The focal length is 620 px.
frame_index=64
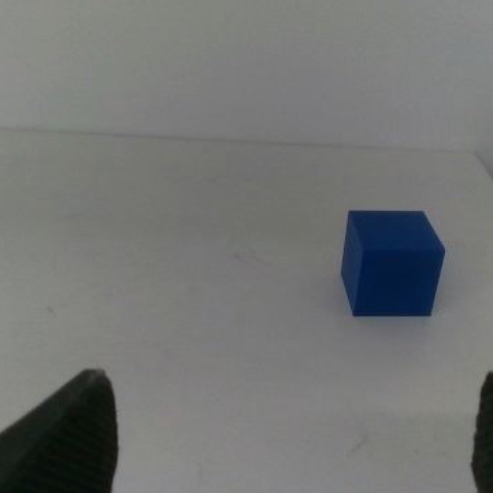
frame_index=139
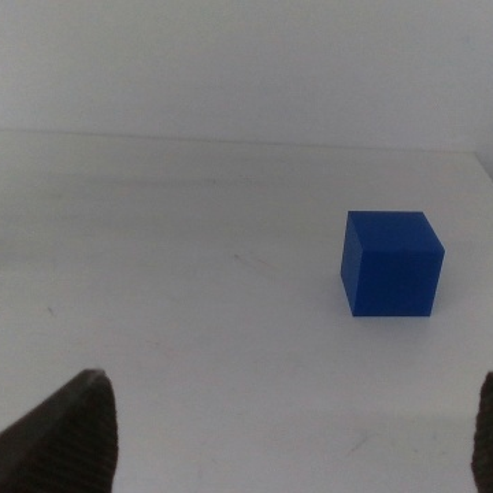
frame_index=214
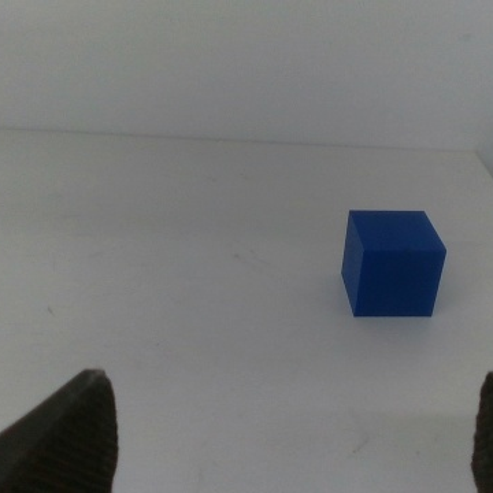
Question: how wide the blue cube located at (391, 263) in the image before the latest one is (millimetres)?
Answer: ~65 mm

